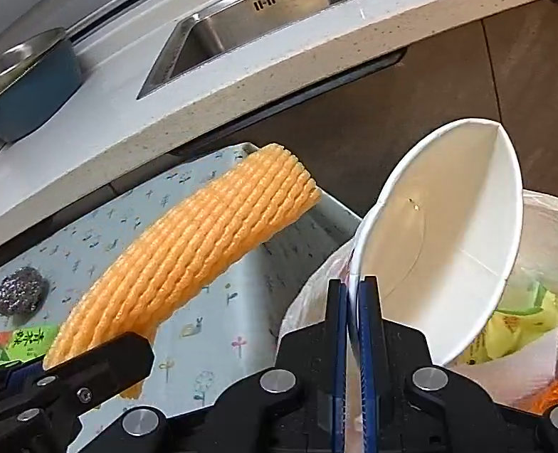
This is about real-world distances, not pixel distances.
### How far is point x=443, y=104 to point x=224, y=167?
around 11.0 inches

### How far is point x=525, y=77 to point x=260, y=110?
around 13.5 inches

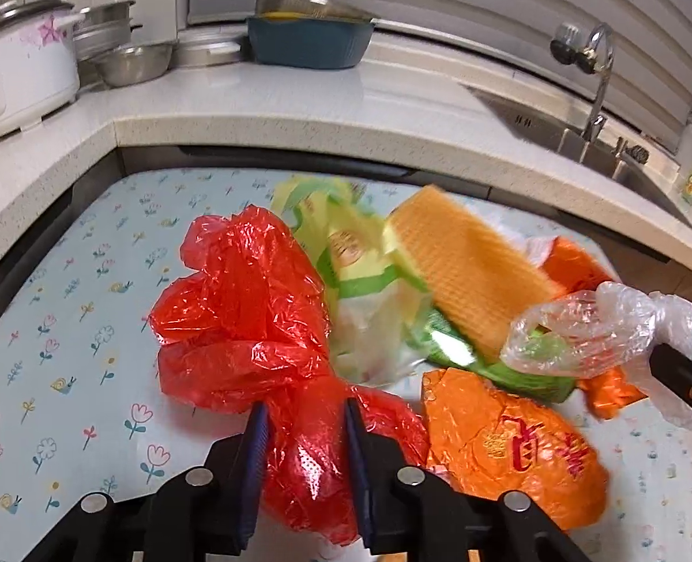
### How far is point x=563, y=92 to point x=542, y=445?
around 41.0 inches

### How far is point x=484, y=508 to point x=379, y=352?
around 4.7 inches

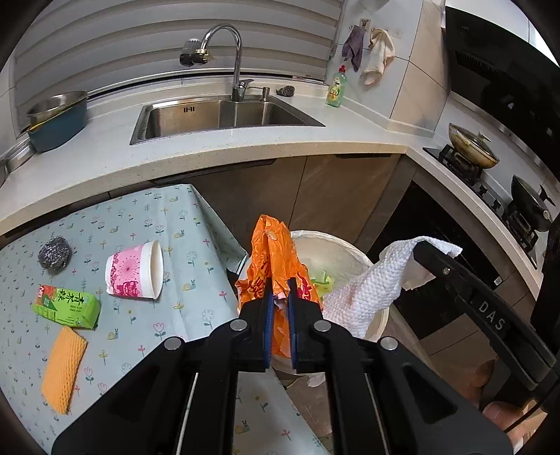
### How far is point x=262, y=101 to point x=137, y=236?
around 29.7 inches

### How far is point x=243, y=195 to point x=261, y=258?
around 17.7 inches

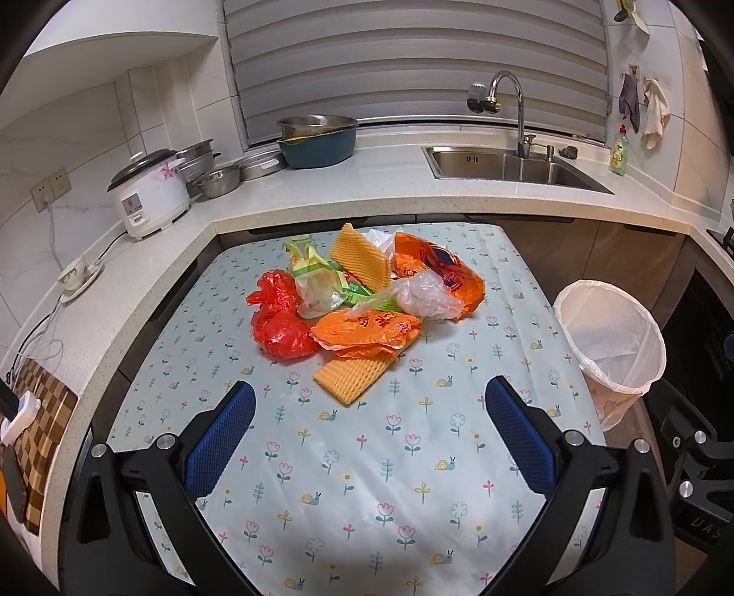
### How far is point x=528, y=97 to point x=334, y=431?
around 51.3 inches

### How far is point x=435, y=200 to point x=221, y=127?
around 40.2 inches

